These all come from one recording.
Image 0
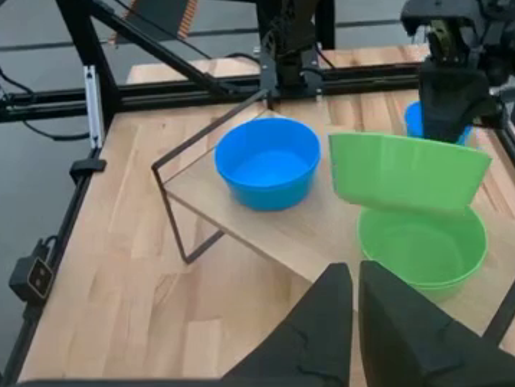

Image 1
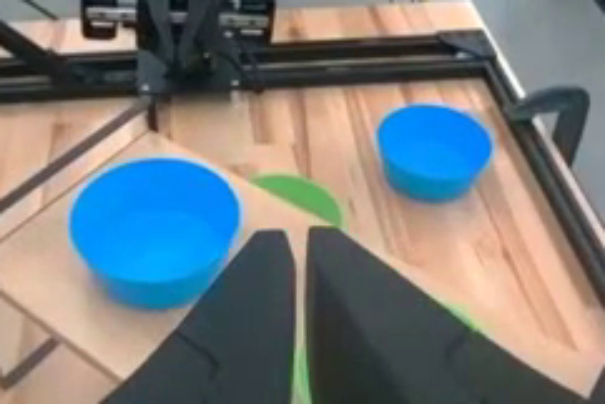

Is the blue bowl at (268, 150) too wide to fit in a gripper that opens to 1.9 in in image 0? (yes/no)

yes

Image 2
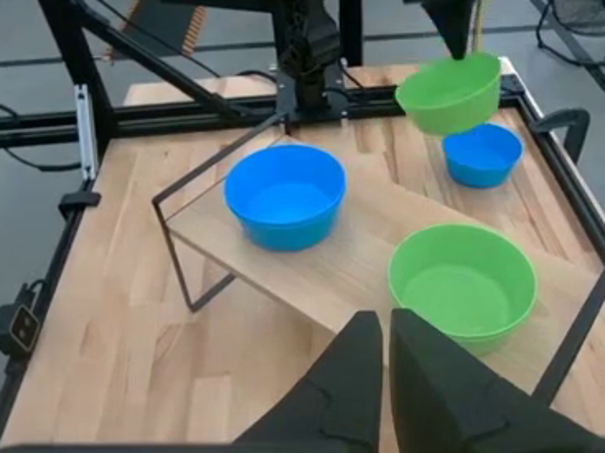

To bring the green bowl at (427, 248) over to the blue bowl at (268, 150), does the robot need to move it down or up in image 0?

up

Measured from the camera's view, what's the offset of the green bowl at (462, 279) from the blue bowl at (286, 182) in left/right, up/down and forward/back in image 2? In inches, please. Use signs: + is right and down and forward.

(6.6, 3.9, -4.3)

